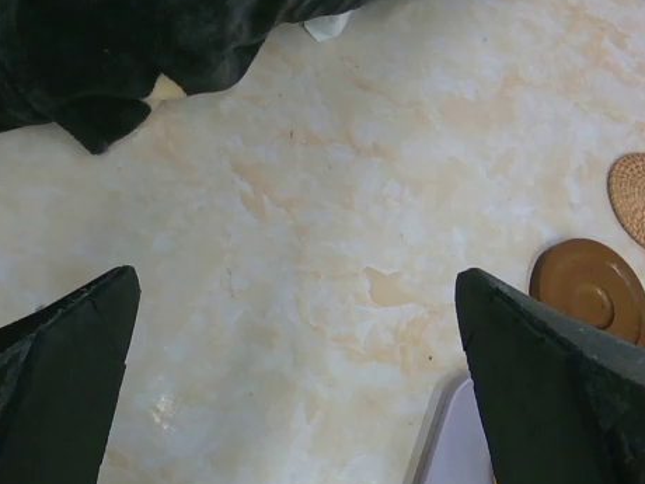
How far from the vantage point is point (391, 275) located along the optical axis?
1.340ft

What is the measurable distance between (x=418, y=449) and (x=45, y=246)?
277 mm

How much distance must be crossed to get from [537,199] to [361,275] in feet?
0.602

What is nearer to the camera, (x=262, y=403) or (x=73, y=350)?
(x=73, y=350)

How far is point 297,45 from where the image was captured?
43.9 centimetres

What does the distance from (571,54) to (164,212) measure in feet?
1.414

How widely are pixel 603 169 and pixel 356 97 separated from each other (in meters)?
0.246

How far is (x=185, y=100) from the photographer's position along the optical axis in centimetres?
39.2

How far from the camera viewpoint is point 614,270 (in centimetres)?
46.8

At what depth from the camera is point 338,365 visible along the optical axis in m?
0.376

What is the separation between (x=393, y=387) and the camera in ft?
1.262

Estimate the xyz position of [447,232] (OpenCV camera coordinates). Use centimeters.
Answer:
(9.8, -0.8, 43.6)

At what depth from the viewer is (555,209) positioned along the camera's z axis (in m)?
0.479

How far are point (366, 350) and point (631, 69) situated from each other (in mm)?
425

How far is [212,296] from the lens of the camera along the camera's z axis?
36.0cm

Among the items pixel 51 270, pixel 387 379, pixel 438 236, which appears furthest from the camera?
pixel 438 236

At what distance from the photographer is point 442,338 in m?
0.408

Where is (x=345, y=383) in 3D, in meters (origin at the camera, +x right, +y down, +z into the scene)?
(0.015, 0.095, 0.374)

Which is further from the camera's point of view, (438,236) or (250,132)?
(438,236)

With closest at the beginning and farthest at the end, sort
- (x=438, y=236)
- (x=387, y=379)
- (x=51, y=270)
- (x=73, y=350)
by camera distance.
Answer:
(x=73, y=350), (x=51, y=270), (x=387, y=379), (x=438, y=236)

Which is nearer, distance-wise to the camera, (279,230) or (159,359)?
(159,359)

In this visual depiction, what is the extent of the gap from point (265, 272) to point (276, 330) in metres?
0.040

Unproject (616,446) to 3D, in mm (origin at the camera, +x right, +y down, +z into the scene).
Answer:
(40, 28, 79)
